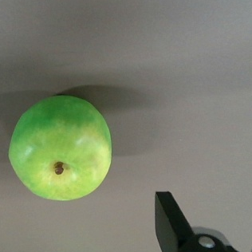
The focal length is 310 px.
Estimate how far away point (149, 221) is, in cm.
34.2
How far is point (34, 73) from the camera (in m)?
0.266
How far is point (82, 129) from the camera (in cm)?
22.8
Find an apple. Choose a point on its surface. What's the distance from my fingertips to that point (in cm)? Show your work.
Where the fingertips would meet: at (64, 198), depth ≈ 16.4 cm
Apple: at (60, 147), depth ≈ 22.3 cm
Forward = object depth − fingertip depth = 22.3 − 16.4 = 5.9 cm
Right of the fingertips ≈ -0.7 cm
Down from the fingertips ≈ -1.5 cm
Total distance = √(forward² + right² + down²) = √(5.9² + (-0.7)² + (-1.5)²) = 6.1 cm
